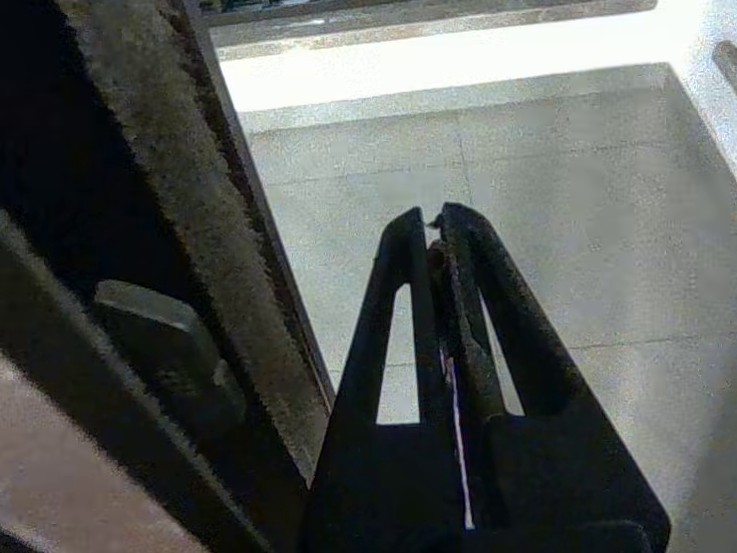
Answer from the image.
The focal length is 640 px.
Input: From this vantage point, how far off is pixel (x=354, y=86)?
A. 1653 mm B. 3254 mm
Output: A
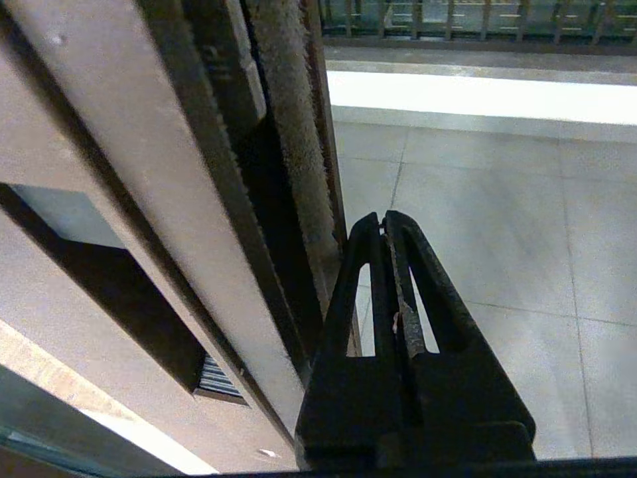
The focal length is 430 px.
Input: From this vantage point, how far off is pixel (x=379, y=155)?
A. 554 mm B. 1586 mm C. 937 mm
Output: B
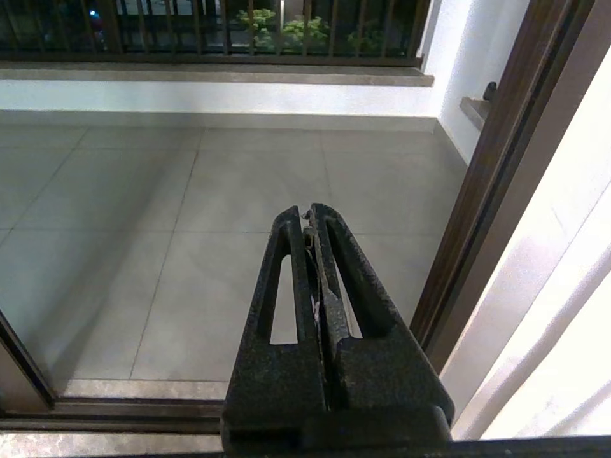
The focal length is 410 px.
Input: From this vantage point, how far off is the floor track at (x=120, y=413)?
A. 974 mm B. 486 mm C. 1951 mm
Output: A
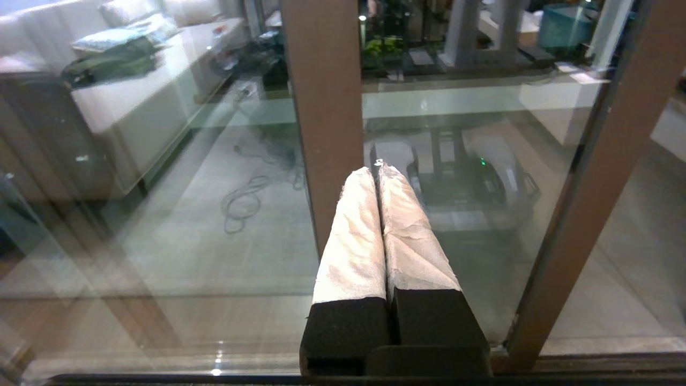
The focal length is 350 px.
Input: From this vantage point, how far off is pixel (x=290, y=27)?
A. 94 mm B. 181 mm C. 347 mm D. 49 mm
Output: C
